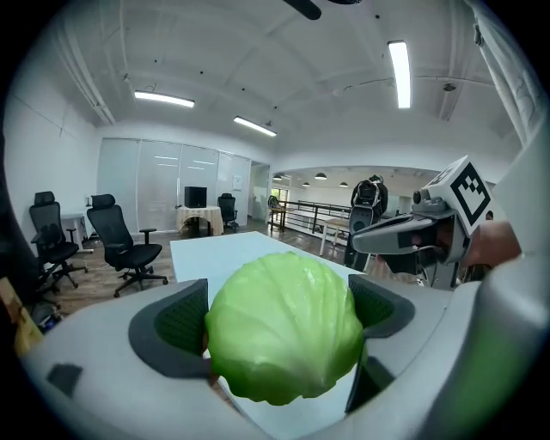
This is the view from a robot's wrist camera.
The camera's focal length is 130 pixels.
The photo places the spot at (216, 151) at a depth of 3.38 m.
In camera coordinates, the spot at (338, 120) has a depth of 2.82 m.
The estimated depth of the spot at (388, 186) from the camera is 3.09 m.
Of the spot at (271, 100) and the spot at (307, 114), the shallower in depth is the spot at (271, 100).
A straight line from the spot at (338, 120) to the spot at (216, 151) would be 3.53 m long.
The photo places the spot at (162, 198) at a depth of 2.63 m.
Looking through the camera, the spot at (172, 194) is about 2.79 m away.
